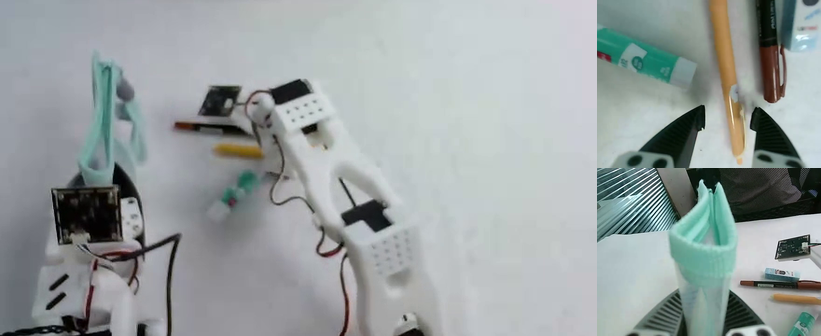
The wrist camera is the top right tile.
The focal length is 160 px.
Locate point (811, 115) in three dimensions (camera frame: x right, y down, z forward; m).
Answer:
(0.093, 0.030, 0.148)

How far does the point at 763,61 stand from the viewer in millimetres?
123

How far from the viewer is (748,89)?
0.138 metres

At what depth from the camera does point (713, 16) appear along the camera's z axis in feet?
0.362

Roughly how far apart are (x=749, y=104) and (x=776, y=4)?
82 mm

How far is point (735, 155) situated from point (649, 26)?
14.0 centimetres

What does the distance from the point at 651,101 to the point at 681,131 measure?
2.10 inches

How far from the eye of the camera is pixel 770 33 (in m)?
0.112

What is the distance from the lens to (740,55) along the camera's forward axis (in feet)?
0.413

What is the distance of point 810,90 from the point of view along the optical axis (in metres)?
0.138

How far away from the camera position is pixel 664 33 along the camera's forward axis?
0.118 meters

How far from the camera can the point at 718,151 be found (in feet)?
0.545

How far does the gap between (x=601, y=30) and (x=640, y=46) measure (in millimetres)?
27

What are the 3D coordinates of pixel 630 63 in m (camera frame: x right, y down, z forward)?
(-0.054, -0.013, 0.104)

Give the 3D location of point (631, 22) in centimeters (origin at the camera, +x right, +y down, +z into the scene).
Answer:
(-5.9, -4.5, 11.4)

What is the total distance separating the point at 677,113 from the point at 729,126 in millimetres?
50

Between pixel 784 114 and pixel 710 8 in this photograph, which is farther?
pixel 784 114

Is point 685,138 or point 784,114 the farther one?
point 784,114

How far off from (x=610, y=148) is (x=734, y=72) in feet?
0.476

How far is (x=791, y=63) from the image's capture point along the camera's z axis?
12.8cm

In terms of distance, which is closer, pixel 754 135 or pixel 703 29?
pixel 703 29
